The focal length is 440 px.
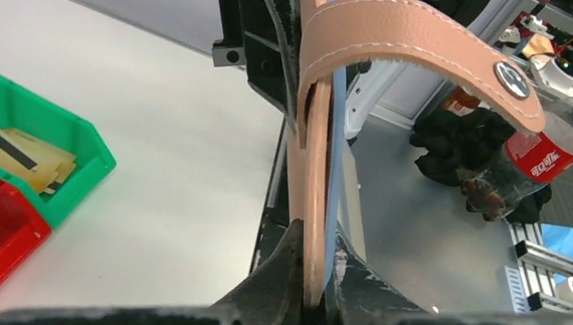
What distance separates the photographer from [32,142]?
0.59 metres

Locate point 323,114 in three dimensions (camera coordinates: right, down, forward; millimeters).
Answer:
(8, -10, 92)

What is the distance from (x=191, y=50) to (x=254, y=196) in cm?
33.6

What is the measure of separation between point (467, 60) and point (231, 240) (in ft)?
1.82

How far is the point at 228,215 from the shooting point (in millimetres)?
640

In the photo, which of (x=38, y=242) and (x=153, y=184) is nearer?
(x=38, y=242)

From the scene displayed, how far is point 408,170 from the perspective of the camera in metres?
0.86

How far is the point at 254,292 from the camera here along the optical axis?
8.3cm

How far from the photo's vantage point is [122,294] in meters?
0.52

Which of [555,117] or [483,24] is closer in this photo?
[555,117]

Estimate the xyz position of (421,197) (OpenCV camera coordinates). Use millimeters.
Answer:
(260, 67, 816)

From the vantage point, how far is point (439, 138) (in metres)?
0.86

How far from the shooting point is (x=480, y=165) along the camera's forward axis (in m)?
0.85

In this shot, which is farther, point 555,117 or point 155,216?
point 555,117

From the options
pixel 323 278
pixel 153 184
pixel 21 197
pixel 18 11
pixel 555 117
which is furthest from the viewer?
pixel 18 11

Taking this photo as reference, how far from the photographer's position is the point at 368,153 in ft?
2.76

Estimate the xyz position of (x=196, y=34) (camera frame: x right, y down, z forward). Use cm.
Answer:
(-18.2, -26.2, 91.1)

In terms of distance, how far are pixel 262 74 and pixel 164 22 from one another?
2.565ft

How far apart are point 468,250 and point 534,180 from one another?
0.553ft

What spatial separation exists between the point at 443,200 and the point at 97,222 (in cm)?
61.0

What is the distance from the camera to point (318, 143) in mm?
93

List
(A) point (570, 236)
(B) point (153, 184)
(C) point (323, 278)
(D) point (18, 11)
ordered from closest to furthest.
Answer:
(C) point (323, 278)
(B) point (153, 184)
(D) point (18, 11)
(A) point (570, 236)

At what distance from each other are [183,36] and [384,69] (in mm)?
512
